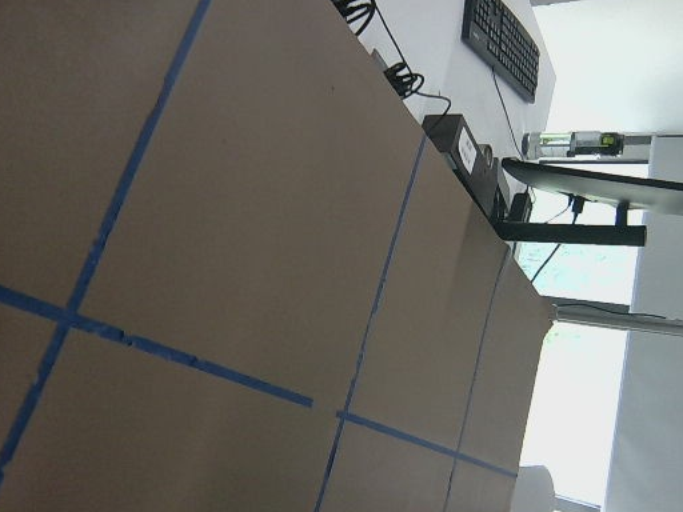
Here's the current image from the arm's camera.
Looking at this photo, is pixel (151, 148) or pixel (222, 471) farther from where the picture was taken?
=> Pixel (222, 471).
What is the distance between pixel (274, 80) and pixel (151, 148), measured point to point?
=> 16.0 cm.
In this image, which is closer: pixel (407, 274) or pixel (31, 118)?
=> Pixel (31, 118).
